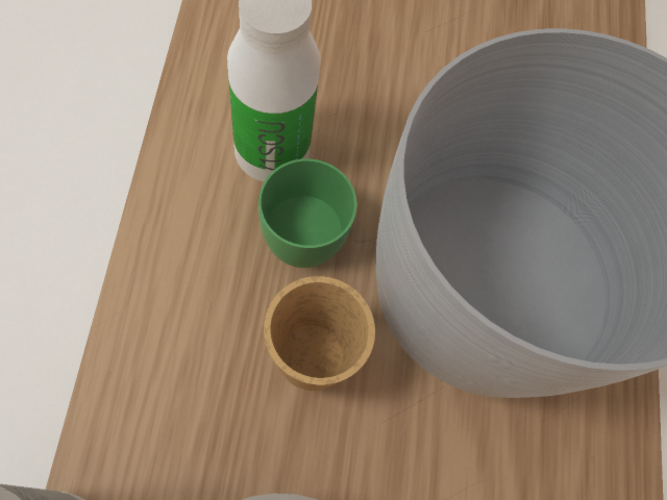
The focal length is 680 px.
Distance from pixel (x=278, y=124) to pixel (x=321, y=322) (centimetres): 10
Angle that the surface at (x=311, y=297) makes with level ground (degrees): 83
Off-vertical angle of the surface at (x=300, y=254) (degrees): 2
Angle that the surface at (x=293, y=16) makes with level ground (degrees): 0
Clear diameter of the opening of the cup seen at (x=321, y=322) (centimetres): 4
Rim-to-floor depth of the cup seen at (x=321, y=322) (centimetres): 5
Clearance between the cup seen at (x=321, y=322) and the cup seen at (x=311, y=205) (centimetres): 2
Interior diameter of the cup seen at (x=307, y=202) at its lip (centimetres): 5
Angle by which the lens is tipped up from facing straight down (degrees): 22
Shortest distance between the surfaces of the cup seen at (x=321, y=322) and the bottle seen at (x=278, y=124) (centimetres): 8
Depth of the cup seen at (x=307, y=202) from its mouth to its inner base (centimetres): 3
